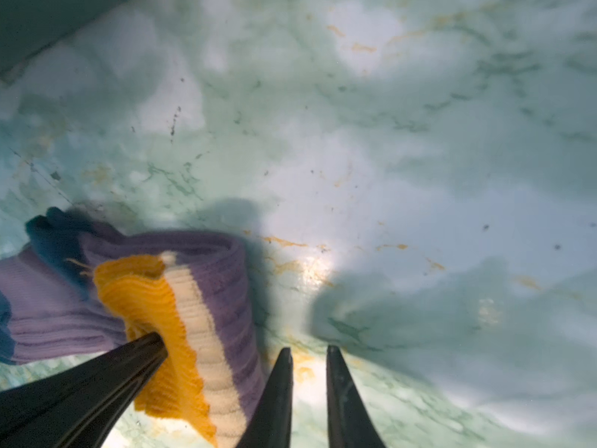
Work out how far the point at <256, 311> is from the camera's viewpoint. 11.6 cm.
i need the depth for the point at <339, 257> 9.3 cm.
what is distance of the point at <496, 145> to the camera 6.6 cm.
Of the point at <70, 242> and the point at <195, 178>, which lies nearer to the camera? The point at <195, 178>.
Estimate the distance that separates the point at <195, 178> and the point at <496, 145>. 10.8 cm.
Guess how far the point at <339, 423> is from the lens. 6.3 cm.
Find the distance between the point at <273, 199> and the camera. 9.7 cm.
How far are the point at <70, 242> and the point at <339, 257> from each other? 14.3 cm.
